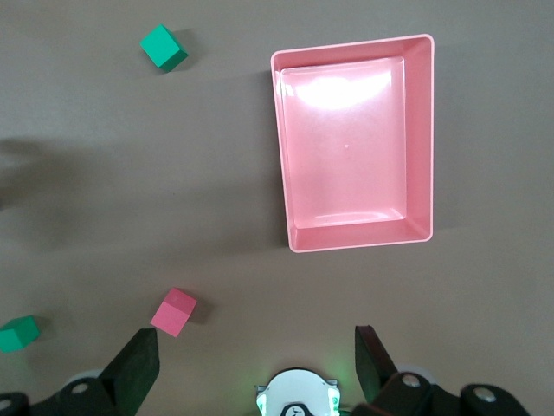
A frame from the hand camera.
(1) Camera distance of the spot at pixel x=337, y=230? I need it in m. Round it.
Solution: 0.64 meters.
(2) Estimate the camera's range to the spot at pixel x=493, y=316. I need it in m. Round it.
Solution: 0.70 meters.
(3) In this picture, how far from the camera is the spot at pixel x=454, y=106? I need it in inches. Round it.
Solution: 24 inches.
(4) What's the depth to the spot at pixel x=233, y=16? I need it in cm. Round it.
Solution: 57 centimeters.
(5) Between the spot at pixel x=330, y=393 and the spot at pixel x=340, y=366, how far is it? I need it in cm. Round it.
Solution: 6 centimeters.
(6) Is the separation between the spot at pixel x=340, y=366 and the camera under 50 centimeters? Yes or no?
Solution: No.
